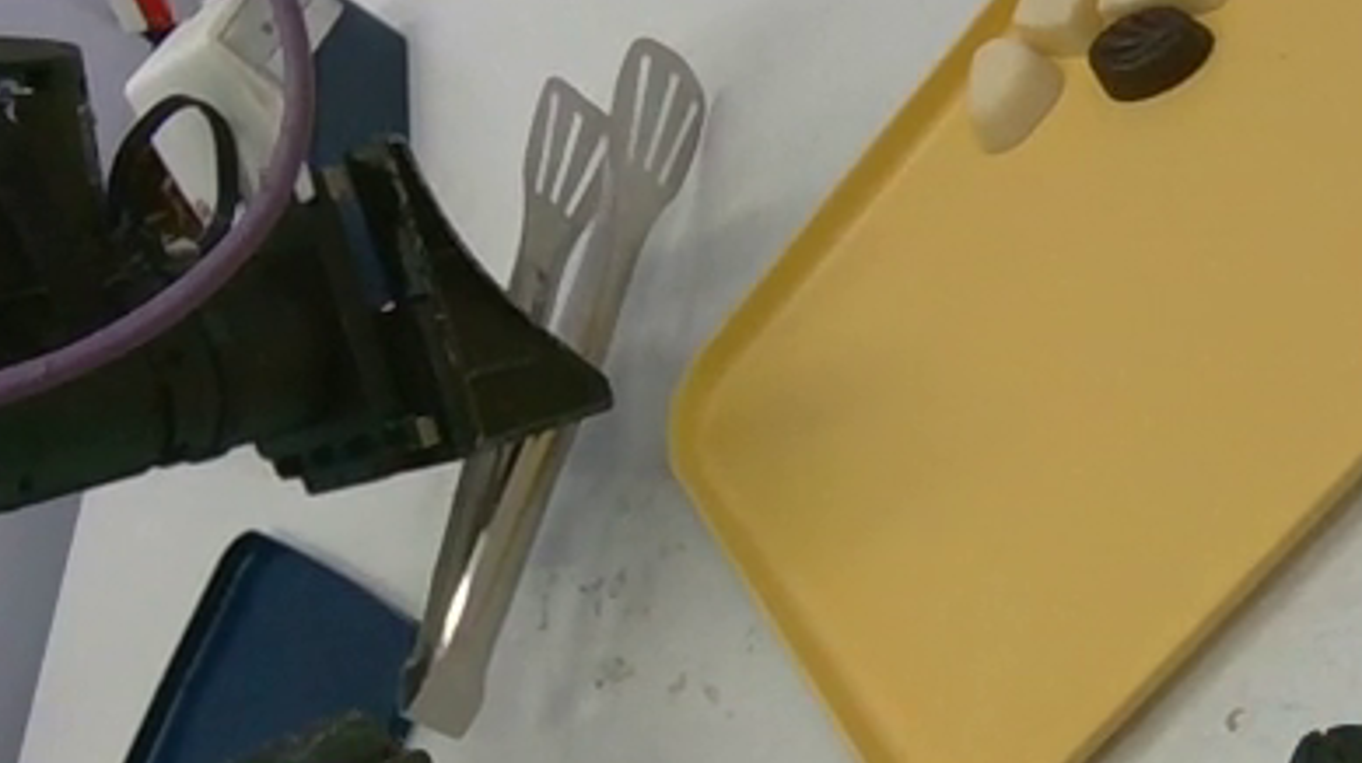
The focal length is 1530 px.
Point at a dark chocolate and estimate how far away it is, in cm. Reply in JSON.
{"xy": [1153, 47], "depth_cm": 44.0}
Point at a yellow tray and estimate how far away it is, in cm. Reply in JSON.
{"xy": [1090, 344], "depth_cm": 43.7}
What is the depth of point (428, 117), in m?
0.74
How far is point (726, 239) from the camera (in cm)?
56.3
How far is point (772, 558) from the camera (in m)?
0.49
